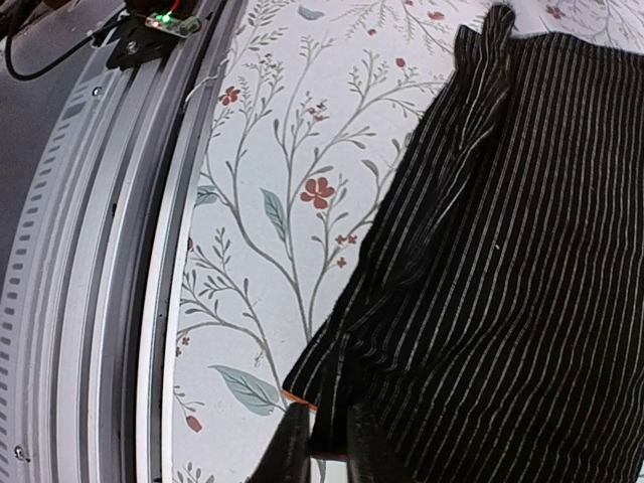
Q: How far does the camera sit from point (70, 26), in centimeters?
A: It's 31.6 centimeters away.
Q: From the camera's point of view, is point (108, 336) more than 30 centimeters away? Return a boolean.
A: false
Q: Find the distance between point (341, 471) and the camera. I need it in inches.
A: About 4.5 inches.
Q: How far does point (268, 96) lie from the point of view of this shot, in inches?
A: Looks like 7.3 inches.
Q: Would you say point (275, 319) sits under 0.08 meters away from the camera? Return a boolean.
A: false
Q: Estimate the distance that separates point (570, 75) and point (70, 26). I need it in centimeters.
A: Around 55.2 centimeters, point to point.
